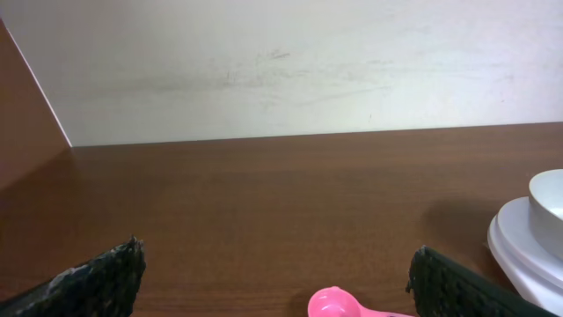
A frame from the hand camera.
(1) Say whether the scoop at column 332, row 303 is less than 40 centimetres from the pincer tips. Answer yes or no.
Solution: Yes.
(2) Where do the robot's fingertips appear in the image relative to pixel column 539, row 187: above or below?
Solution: In the image, the robot's fingertips are below pixel column 539, row 187.
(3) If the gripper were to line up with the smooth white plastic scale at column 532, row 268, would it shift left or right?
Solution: Right, no doubt.
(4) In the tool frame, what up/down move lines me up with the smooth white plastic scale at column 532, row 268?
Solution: Move 12.6 centimetres down.
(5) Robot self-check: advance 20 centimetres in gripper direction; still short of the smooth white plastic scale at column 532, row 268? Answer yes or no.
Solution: No.
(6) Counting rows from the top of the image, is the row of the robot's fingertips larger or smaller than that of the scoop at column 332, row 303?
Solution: The row number is smaller for the robot's fingertips.
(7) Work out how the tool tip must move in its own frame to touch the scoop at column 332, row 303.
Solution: Move 4.7 centimetres right, 15.7 centimetres down and 10.2 centimetres forward.
